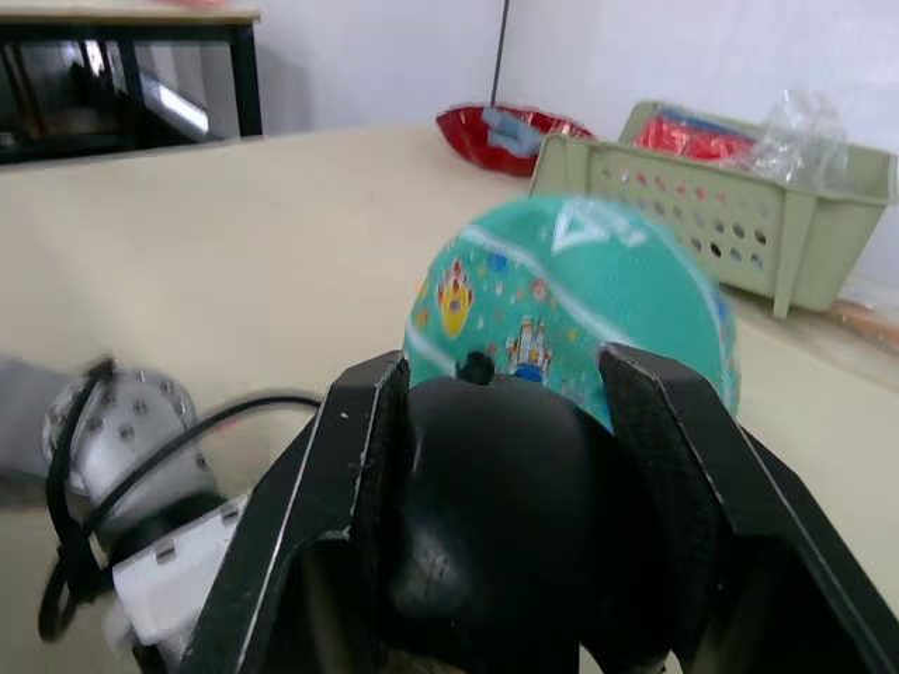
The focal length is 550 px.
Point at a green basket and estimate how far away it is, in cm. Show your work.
Pixel: (781, 242)
Edge pixels: (536, 170), (865, 241)
Size in the image = √((865 − 536)² + (241 − 170)²) = 337 px
True size ≈ 29.0 cm
Distance = focal length × true size ÷ size in the image = 550 × 29.0 ÷ 337 = 47.3 cm
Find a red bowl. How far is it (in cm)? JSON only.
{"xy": [464, 127], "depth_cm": 77.7}
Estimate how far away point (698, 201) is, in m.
0.478
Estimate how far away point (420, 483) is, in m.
0.068
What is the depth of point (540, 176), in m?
0.562
